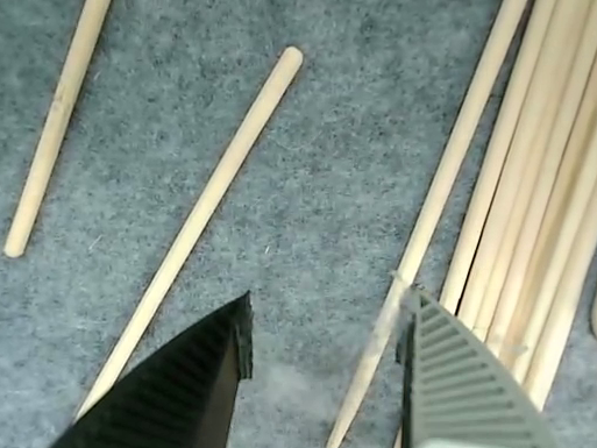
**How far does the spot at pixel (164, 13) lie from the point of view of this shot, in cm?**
Its depth is about 14.4 centimeters.

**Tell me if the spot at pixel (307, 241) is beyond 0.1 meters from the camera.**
Yes.

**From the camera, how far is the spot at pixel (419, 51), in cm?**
It's about 14.6 centimeters away.

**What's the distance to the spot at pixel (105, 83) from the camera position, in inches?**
Roughly 5.9 inches.

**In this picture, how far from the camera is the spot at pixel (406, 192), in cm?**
The camera is 15.9 centimeters from the spot at pixel (406, 192).

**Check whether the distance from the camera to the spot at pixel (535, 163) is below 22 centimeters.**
Yes.

